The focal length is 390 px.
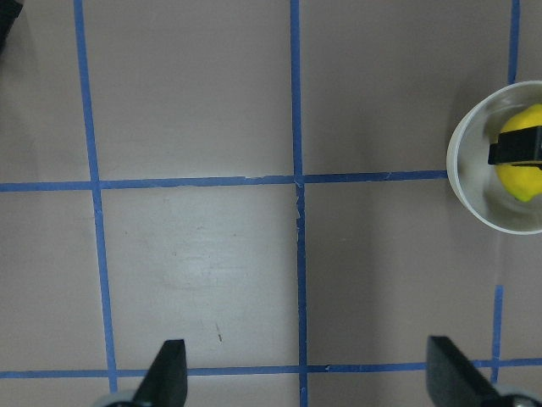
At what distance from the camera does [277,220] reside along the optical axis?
1.527ft

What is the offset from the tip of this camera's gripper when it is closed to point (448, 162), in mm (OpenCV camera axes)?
(170, -102, 248)

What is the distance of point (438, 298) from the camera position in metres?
0.478

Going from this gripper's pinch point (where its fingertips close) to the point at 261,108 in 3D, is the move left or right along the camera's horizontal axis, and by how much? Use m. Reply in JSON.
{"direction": "left", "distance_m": 0.026}

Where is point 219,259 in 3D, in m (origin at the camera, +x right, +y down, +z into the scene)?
(-0.064, 0.066, 0.472)

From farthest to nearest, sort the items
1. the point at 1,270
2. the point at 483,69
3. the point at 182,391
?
the point at 1,270 > the point at 483,69 > the point at 182,391

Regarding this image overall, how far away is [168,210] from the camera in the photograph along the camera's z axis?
46.4 cm

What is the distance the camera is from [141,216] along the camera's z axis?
465 millimetres

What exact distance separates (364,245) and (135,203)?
0.908 ft

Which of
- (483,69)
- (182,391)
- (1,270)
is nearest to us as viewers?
(182,391)

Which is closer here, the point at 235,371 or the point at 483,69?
the point at 483,69

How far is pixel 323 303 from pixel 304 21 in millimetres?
328

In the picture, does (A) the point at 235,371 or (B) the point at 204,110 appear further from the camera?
(A) the point at 235,371

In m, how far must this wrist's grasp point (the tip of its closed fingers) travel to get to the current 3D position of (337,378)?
0.375

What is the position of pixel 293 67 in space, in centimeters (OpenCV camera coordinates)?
(2.3, -15.4, 44.1)

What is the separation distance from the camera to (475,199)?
455 mm

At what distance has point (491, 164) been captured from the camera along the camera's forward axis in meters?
0.387

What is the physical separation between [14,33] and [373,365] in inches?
22.52

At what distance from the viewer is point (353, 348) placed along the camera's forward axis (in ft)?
1.600

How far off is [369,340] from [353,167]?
215 mm

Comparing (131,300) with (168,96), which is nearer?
(168,96)

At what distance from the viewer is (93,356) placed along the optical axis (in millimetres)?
491

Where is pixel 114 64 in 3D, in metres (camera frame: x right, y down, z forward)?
(-0.178, -0.158, 0.441)

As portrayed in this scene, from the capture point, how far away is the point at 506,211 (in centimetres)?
43.9

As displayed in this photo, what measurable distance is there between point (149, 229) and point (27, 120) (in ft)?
0.609

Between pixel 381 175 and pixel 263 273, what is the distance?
0.182m

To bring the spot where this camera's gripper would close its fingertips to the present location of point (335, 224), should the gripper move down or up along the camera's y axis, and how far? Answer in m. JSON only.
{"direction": "up", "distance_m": 0.035}
